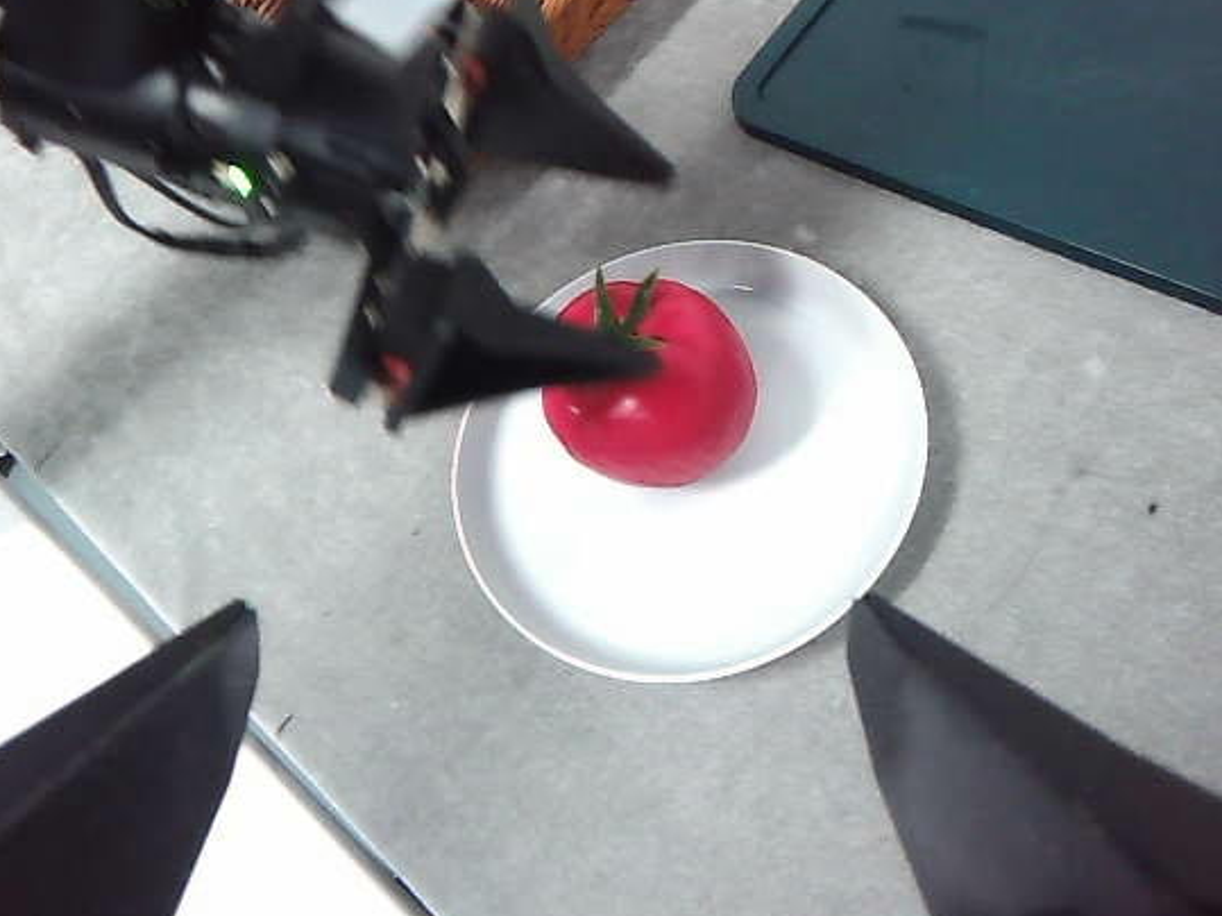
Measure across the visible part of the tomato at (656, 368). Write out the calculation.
Actual span: about 7.6 cm
Opposite edges: (630, 484), (676, 281)
Apparent span = sqrt((676 - 630)^2 + (484 - 281)^2) = 208 px
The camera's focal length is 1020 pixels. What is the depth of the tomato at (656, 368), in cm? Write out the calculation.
Depth = focal length * actual span / apparent span = 1020 * 7.6 / 208 = 37.3 cm
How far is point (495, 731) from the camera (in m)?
0.382
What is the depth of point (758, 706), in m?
0.353
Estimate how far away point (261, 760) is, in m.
0.412
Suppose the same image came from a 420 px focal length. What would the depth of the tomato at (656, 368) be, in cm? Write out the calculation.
Depth = focal length * actual span / apparent span = 420 * 7.6 / 208 = 15.3 cm
